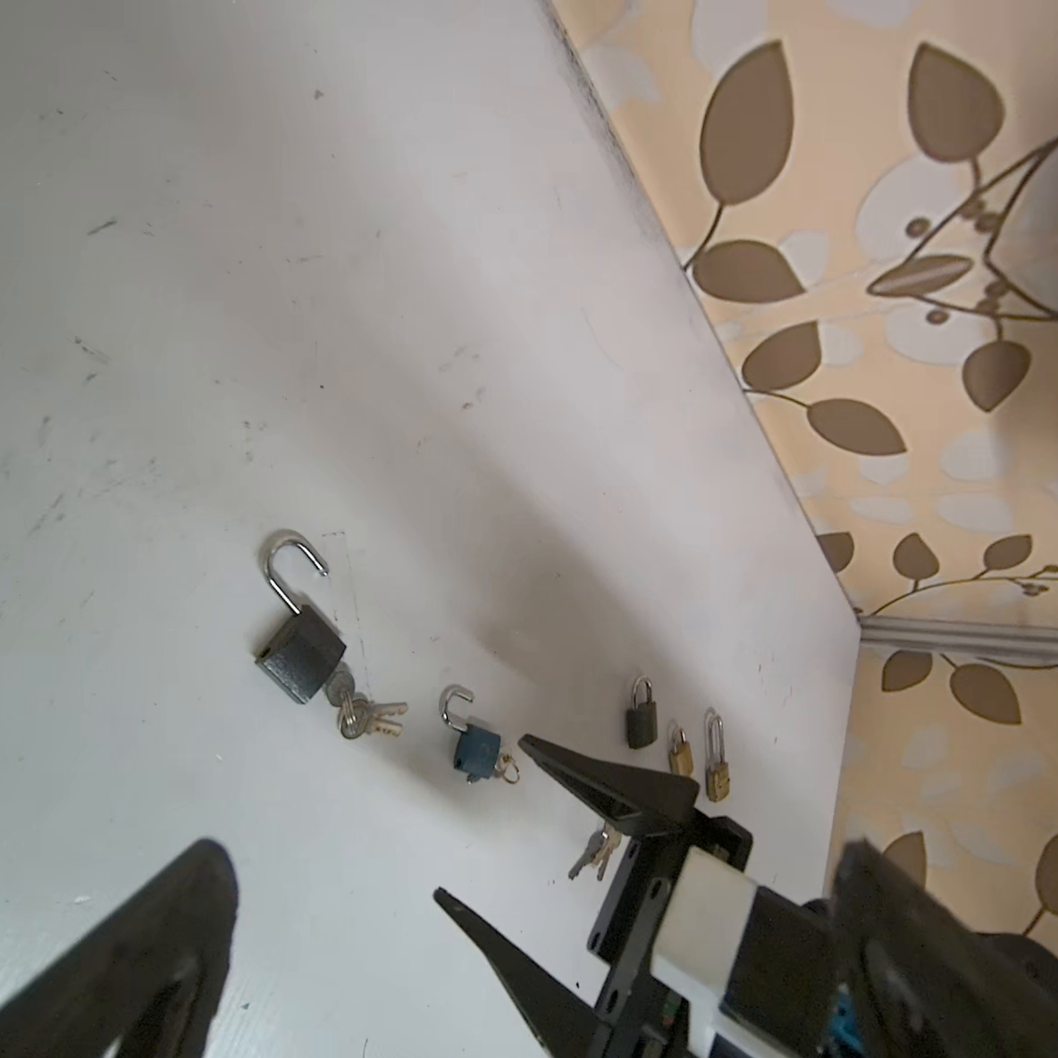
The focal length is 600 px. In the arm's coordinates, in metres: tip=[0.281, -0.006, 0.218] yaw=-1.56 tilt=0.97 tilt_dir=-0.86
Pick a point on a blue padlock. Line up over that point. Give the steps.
Blue padlock: at (482, 761)
Spot straight below the gripper: (131, 713)
Error right in the image: about 0.173 m
Error up in the image: about -0.048 m
Image right, in the arm's axes = (cos(yaw), sin(yaw)) = (cos(-1.56), sin(-1.56)) = (0.011, -1.000)
Image up, in the arm's axes = (-sin(yaw), cos(yaw)) = (1.000, 0.011)
Move = error right * image right + error up * image up = 0.173 * (0.011, -1.000) + (-0.048) * (1.000, 0.011) = (-0.046, -0.174) m
New position = tip + move = (0.281, -0.006) + (-0.046, -0.174) = (0.235, -0.180) m
Distance to move = sqrt((-0.046)^2 + (-0.174)^2) = 0.180 m
Lined up before the move (within 0.02 m)? 0.180 >= 0.02, so no
